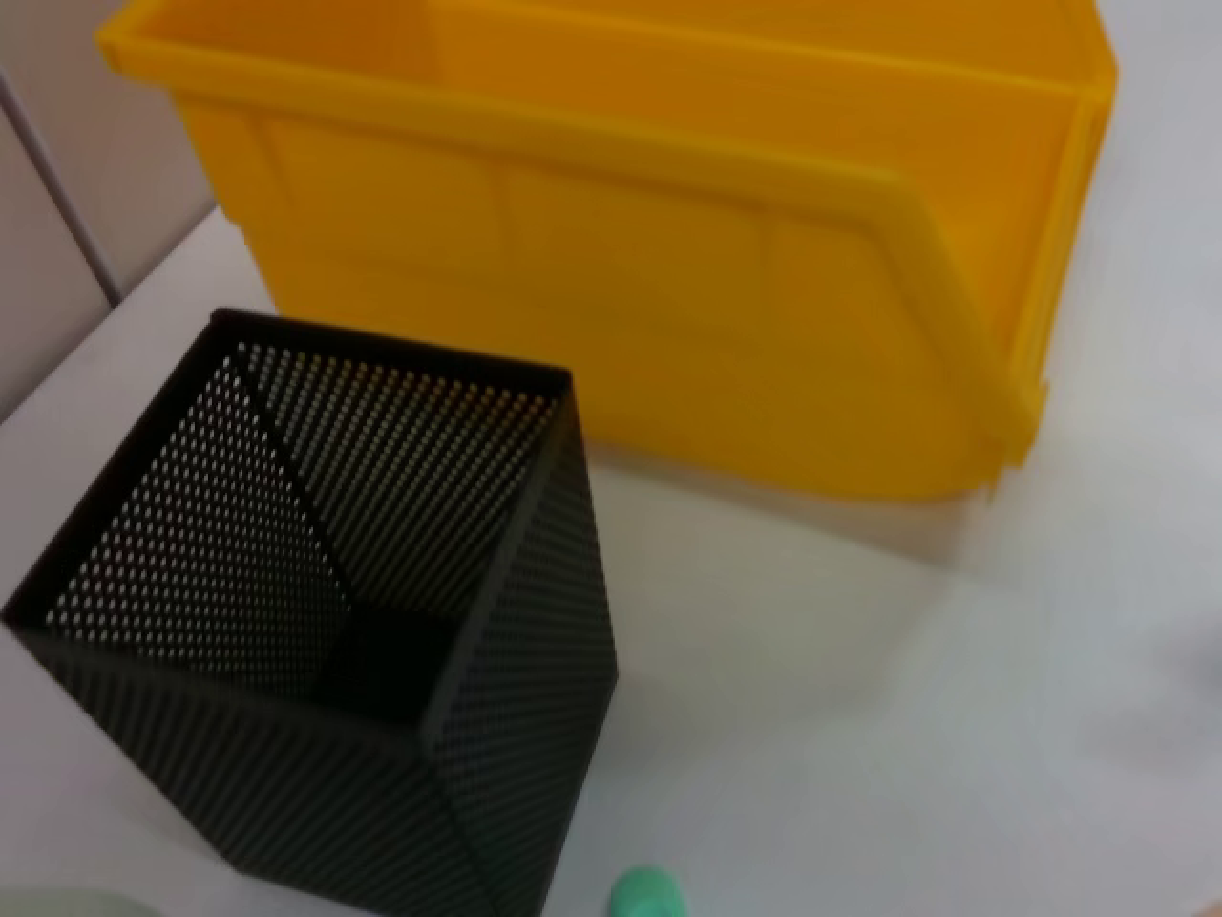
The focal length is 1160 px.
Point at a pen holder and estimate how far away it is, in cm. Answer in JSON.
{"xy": [365, 633], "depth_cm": 29.0}
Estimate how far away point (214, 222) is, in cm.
40.8
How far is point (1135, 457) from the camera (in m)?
0.316
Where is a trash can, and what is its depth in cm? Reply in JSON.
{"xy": [631, 251], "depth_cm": 25.6}
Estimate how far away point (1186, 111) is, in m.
0.405
